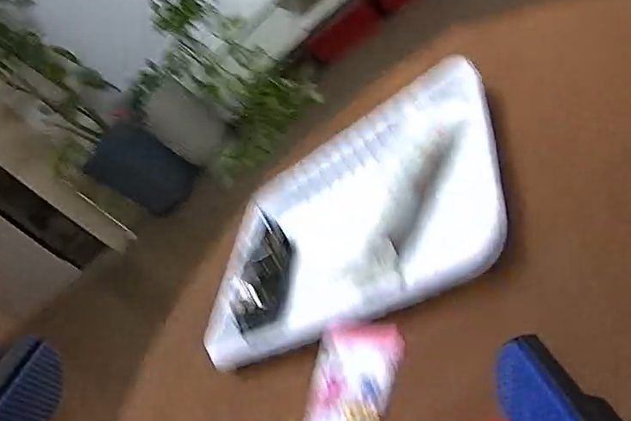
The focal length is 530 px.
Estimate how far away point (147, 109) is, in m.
2.40
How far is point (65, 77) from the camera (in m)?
2.59
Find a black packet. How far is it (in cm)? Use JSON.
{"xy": [267, 272], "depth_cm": 45.0}
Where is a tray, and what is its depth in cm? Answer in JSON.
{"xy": [483, 194], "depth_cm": 29.7}
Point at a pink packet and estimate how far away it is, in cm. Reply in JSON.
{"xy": [345, 418], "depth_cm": 28.6}
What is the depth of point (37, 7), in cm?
250.4
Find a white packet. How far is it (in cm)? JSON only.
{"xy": [414, 194], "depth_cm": 36.9}
